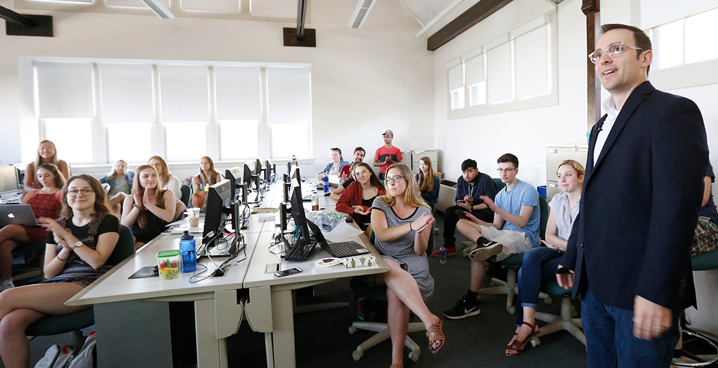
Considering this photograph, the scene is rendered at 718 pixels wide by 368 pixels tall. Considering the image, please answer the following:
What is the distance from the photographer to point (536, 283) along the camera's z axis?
2.48m

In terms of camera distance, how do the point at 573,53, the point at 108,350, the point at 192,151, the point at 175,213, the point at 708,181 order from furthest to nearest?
the point at 192,151
the point at 573,53
the point at 175,213
the point at 708,181
the point at 108,350

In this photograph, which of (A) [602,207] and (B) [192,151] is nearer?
(A) [602,207]

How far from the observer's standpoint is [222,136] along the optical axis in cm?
833

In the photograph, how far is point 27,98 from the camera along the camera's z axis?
7284 millimetres

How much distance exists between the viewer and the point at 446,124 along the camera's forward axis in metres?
8.42

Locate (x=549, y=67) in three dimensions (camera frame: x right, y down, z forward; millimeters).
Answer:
(2566, -1568, 5142)

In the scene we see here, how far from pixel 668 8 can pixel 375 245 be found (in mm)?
3387

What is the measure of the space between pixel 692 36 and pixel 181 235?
4517 millimetres

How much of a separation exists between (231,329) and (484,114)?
6.05 m

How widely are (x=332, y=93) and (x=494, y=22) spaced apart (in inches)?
141

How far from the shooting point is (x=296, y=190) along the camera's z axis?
231 cm

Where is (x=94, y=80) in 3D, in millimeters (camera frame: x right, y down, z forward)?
(-5253, -2053, 7592)

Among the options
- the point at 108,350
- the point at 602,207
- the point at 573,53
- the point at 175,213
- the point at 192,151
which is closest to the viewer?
the point at 602,207

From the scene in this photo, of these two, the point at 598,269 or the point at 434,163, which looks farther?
the point at 434,163

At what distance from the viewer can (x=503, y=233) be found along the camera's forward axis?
318 centimetres

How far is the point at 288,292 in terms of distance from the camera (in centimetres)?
198

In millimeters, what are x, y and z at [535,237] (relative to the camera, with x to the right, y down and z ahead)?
(1450, 440, 3138)

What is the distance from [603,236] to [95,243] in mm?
2572

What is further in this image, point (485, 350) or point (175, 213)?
point (175, 213)

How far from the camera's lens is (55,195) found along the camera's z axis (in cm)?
354

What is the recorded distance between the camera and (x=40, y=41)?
716cm

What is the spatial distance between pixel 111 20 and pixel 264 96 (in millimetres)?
3143
